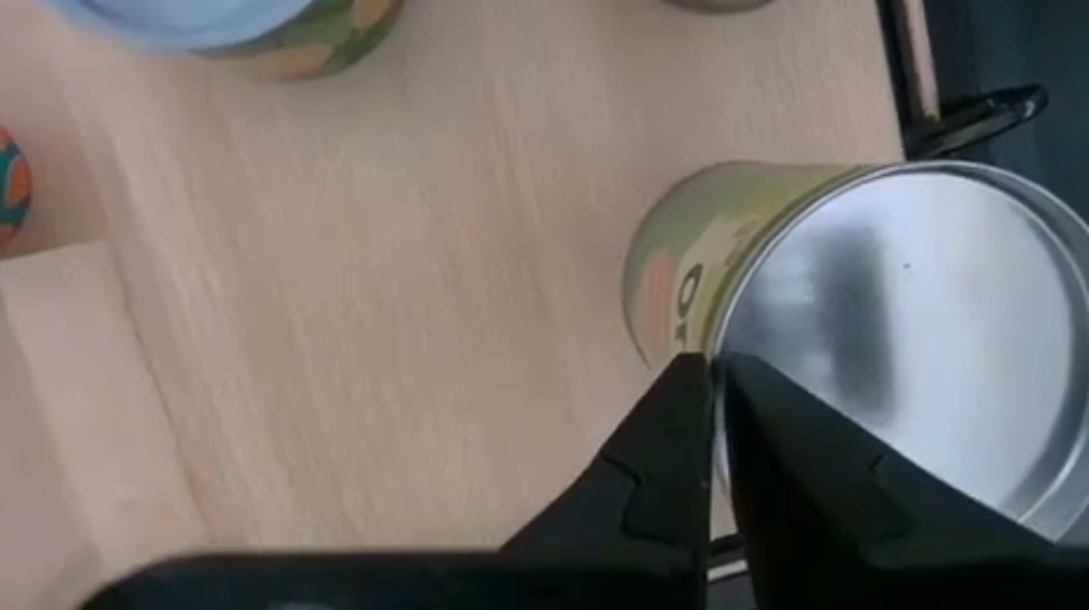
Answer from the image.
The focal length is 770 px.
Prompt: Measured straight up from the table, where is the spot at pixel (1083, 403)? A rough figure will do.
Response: about 76 mm

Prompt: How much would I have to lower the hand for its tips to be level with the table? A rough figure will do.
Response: about 94 mm

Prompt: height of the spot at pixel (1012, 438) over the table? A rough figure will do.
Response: about 76 mm

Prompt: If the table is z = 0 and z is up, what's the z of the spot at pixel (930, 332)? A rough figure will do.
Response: about 75 mm

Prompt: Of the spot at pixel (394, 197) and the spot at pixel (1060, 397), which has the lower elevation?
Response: the spot at pixel (394, 197)

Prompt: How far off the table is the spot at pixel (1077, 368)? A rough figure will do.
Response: about 75 mm

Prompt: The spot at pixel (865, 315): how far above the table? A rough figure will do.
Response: about 75 mm

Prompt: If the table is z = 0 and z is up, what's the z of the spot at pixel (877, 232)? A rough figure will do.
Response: about 75 mm

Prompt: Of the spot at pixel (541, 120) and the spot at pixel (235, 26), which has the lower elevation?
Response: the spot at pixel (541, 120)

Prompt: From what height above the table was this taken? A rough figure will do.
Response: about 198 mm

